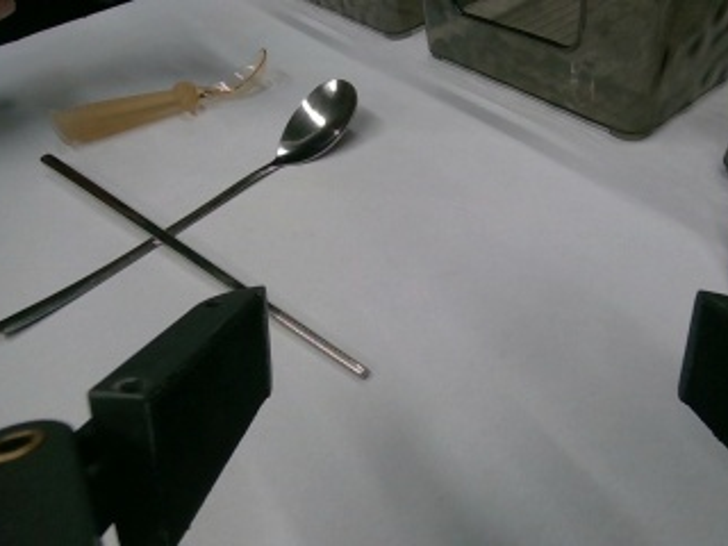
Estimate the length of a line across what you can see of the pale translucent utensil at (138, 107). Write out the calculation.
Real span: about 11.8 cm
Endpoints: (61, 131), (259, 72)
Span in the image = sqrt((259 - 61)^2 + (131 - 72)^2) = 207 px
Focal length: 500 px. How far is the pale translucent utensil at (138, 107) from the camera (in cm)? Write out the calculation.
Depth = focal length * real span / span in the image = 500 * 11.8 / 207 = 28.5 cm
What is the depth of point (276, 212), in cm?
21.9
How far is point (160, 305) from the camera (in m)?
0.19
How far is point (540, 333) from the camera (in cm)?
15.7
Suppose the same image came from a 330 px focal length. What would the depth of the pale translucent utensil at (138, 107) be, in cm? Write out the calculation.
Depth = focal length * real span / span in the image = 330 * 11.8 / 207 = 18.8 cm
